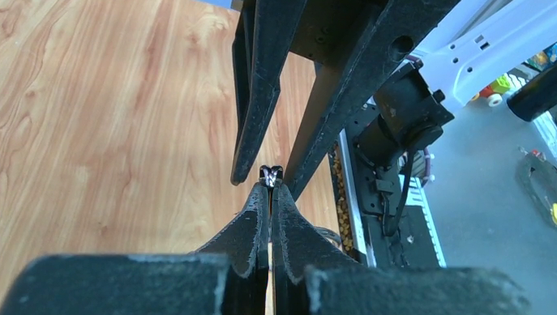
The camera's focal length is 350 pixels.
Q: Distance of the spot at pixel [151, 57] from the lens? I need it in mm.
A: 475
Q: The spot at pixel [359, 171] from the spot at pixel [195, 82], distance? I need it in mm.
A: 258
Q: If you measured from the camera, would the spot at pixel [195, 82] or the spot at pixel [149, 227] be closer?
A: spot at pixel [149, 227]
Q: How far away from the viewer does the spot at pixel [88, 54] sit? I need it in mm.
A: 439
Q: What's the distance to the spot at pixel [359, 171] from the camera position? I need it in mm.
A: 488
